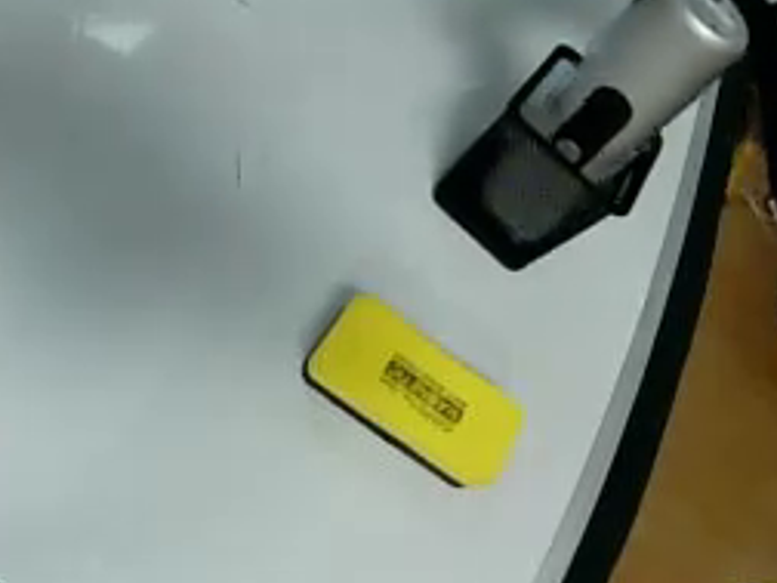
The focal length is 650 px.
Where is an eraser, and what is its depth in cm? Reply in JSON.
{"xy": [417, 387], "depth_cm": 31.3}
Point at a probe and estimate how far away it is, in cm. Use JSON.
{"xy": [642, 81], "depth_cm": 26.1}
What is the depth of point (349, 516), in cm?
31.0
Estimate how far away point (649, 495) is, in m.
1.329
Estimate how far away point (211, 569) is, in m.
0.280
